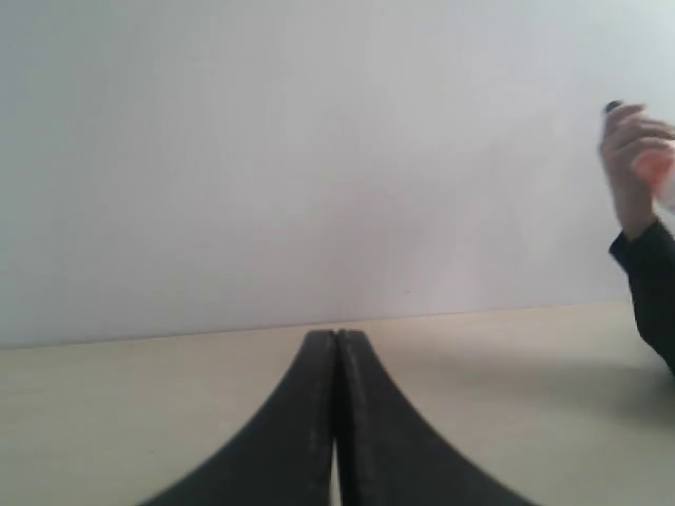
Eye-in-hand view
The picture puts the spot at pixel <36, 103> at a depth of 55.4 centimetres.
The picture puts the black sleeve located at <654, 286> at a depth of 55.9 centimetres.
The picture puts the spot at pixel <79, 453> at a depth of 45.7 centimetres.
